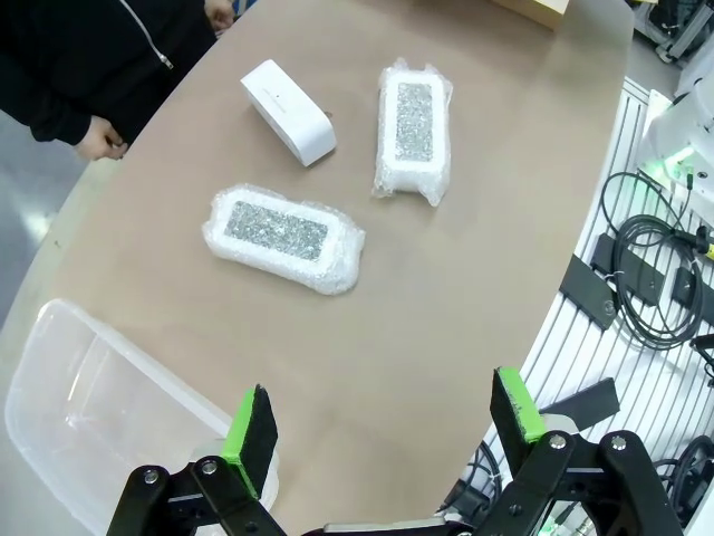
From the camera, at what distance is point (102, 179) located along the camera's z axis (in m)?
1.486

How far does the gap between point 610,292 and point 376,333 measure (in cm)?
40.7

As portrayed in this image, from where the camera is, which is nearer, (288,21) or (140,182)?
(140,182)

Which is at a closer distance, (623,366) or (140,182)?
(140,182)

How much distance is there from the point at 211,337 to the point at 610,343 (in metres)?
0.595

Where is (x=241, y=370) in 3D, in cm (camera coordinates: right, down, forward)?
(-13.1, 11.0, 43.9)

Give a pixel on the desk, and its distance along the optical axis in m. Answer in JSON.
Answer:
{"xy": [469, 289], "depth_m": 0.445}

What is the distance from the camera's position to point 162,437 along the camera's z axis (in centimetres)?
42.4

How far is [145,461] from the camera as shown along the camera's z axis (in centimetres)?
41.7

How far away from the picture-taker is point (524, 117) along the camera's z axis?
0.487 m

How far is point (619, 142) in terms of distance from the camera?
63.1 cm

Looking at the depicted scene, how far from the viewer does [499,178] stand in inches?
18.51

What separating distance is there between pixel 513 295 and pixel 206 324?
359mm

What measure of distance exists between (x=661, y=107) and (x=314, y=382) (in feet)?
2.824

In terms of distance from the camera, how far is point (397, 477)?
1.331 ft

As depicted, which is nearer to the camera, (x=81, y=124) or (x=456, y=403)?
(x=456, y=403)

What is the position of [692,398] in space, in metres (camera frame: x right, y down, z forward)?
(0.619, 0.230, 0.530)

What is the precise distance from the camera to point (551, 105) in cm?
49.0
